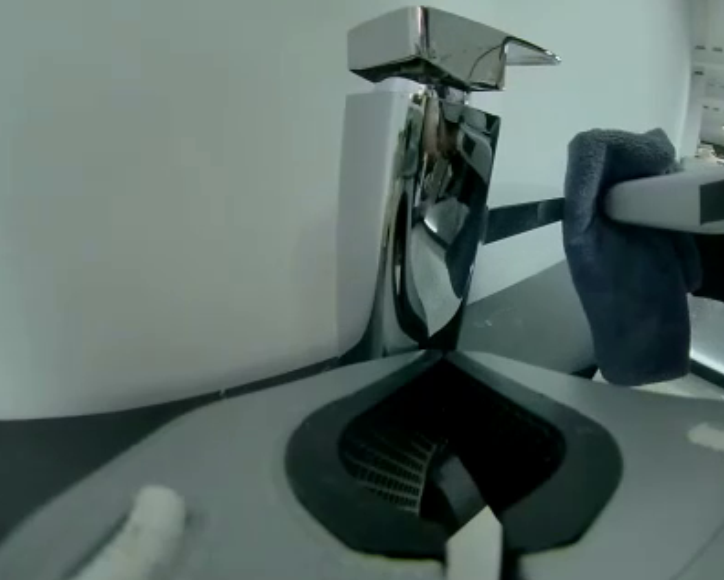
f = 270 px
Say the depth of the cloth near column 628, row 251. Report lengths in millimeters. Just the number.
105
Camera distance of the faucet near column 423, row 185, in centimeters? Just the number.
8.7
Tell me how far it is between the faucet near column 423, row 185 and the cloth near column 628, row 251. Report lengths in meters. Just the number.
0.125
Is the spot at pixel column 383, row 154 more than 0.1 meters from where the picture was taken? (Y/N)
N.
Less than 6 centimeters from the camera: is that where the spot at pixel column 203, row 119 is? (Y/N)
N.
